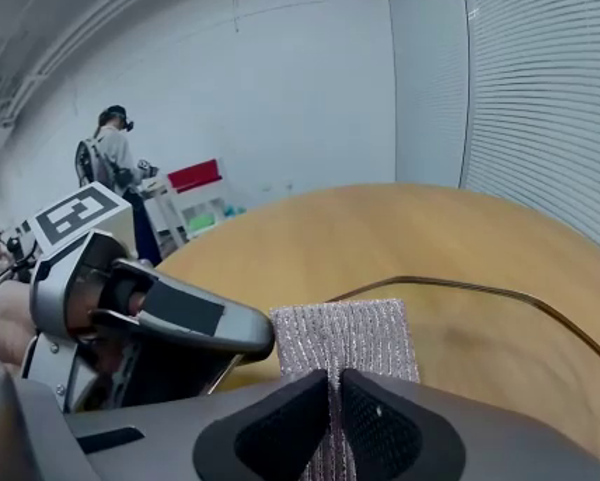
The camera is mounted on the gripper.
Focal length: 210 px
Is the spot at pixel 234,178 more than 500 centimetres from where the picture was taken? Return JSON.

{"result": false}

